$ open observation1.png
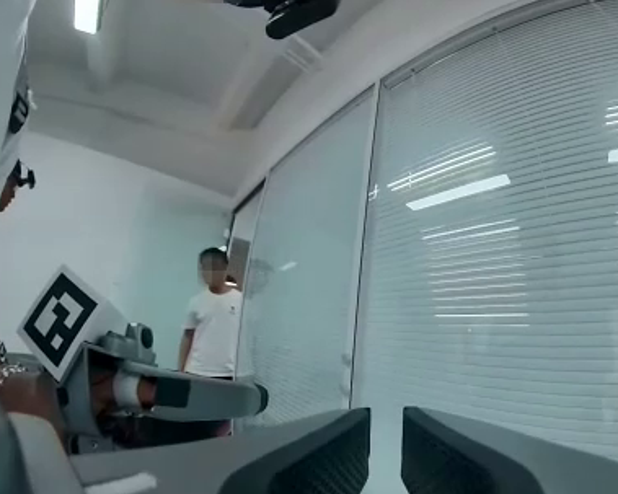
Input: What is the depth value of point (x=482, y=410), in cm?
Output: 35.5 centimetres
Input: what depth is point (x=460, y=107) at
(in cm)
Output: 67.3 centimetres
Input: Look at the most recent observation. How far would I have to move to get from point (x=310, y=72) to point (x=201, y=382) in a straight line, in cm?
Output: 246.5 centimetres
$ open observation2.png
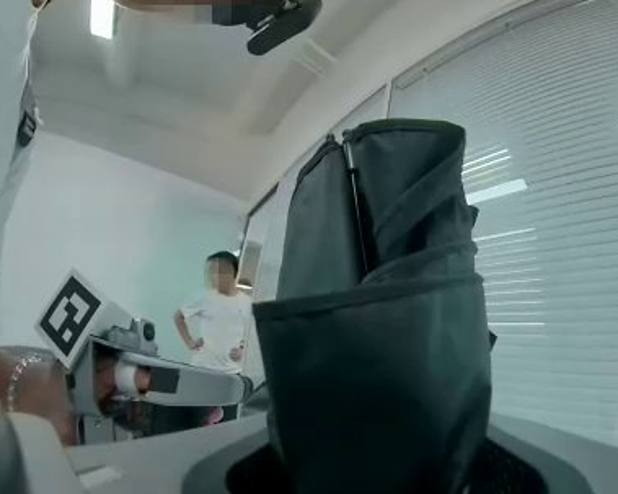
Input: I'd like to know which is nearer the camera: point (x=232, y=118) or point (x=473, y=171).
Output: Point (x=473, y=171)
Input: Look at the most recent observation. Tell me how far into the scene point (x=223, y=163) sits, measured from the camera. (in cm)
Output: 293.1 centimetres
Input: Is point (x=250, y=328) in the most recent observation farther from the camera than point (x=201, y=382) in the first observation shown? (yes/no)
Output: Yes
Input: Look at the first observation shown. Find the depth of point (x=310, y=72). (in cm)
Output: 203.2 centimetres
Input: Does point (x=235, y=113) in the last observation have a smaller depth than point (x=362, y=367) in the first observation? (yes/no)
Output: No
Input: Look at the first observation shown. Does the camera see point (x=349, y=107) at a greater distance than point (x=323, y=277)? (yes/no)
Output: Yes
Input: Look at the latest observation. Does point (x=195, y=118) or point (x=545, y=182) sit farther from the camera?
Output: Point (x=195, y=118)
